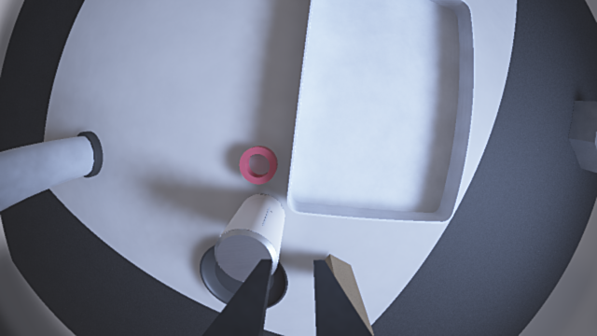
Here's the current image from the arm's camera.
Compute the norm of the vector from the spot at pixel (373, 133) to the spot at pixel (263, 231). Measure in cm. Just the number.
19.7
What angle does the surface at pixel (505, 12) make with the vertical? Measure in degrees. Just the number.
90
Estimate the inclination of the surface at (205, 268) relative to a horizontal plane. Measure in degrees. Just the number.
32
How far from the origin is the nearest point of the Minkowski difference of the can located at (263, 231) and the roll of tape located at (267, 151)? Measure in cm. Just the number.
1.8
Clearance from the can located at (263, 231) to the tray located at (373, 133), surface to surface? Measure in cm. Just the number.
1.6
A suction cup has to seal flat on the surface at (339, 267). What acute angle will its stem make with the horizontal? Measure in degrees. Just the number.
0
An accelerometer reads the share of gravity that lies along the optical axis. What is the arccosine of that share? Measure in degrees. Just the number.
11
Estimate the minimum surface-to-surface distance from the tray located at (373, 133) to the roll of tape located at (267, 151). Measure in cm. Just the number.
1.9
